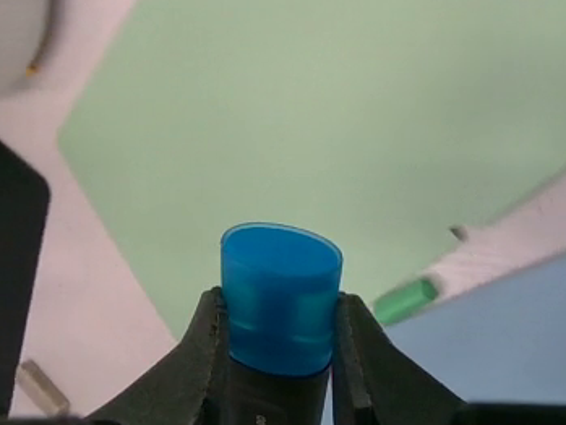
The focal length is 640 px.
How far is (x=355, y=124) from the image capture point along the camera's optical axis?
301 mm

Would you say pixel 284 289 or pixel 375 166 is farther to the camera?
pixel 375 166

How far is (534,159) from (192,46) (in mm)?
192

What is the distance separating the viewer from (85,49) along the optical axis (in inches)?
15.93

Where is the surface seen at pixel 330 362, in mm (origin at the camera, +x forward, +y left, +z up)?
(98, -7, -23)

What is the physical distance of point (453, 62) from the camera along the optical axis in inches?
10.50

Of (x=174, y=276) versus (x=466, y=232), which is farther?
(x=174, y=276)

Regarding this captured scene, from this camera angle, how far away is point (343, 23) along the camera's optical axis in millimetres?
293

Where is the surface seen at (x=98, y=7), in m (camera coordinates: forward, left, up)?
(0.389, 0.113, 0.125)

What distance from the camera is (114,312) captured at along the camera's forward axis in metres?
0.45

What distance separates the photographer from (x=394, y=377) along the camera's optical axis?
0.09m

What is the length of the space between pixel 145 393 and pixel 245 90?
269 millimetres

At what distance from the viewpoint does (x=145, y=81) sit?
1.241ft

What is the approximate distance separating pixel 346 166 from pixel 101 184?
7.43 inches

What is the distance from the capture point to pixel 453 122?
273 millimetres

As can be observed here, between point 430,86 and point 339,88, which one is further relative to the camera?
point 339,88

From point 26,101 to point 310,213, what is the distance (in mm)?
244
